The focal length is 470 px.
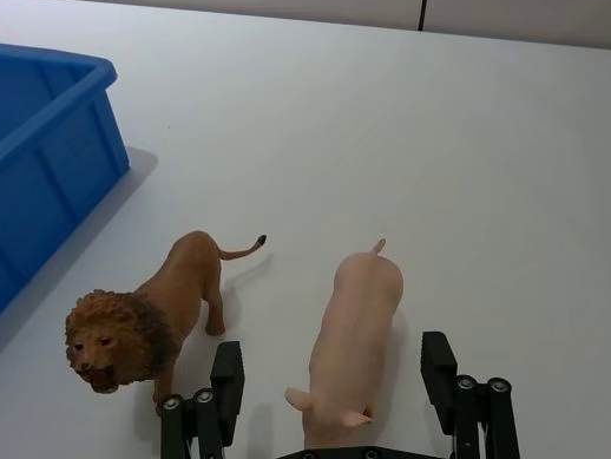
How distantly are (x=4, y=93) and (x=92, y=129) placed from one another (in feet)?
0.29

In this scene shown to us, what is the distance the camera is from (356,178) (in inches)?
12.10

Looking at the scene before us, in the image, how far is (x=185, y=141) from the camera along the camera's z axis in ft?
1.12

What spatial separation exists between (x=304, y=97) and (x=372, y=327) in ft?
0.83

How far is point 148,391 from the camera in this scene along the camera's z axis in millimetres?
207

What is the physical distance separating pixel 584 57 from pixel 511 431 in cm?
40.2

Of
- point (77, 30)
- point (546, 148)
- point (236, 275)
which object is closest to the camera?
point (236, 275)

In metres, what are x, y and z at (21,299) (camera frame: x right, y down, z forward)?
(-0.147, 0.036, 0.244)

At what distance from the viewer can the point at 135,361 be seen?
154 millimetres

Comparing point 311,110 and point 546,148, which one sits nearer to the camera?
point 546,148

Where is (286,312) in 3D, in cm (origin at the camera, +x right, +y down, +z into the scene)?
(-1.0, 4.2, 23.5)

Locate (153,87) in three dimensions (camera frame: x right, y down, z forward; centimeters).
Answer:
(-12.9, -12.0, 39.8)

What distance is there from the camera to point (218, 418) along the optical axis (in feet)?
0.46

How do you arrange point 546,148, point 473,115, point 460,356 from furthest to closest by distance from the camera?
point 473,115 → point 546,148 → point 460,356

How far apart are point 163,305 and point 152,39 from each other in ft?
1.22

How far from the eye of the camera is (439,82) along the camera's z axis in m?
0.39

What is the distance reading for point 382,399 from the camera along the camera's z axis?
0.20 metres

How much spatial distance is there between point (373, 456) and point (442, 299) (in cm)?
13.9

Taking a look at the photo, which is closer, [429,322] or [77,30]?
[429,322]

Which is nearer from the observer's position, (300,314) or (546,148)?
(300,314)

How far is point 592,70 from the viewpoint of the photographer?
0.40 meters

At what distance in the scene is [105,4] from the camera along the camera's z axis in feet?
1.70
